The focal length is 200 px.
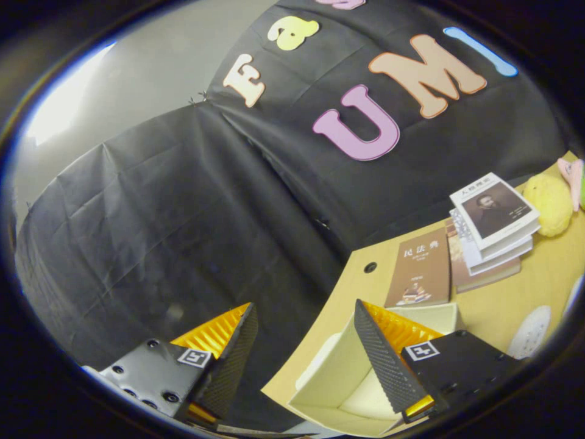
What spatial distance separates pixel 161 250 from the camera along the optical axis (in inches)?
24.47

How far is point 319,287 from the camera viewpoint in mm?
858

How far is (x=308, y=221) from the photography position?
95.3 centimetres

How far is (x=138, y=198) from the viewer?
63.7cm

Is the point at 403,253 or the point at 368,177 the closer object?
the point at 403,253

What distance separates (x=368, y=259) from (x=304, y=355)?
0.464m

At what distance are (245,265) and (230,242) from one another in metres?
0.117

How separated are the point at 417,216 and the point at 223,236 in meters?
0.830

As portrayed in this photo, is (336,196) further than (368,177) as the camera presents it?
Yes

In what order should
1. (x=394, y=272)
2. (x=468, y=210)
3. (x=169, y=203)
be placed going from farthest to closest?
(x=169, y=203), (x=394, y=272), (x=468, y=210)

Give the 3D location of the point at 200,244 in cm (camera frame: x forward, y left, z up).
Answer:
(70.2, 35.1, -10.4)

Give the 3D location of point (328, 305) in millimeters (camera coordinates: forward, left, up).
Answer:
(658, -126, -360)

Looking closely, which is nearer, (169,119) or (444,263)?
(444,263)

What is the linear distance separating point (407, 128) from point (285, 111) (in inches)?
21.13

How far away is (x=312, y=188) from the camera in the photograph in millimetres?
941

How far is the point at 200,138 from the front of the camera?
0.882 m

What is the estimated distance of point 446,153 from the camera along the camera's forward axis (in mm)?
521

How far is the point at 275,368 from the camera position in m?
0.575

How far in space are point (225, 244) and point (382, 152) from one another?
742 millimetres

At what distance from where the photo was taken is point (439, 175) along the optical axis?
594 mm

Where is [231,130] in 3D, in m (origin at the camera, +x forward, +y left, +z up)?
(0.954, 0.338, 0.552)

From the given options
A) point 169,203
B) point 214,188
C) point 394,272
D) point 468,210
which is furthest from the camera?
point 214,188

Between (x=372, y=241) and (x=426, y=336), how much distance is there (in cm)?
95.4
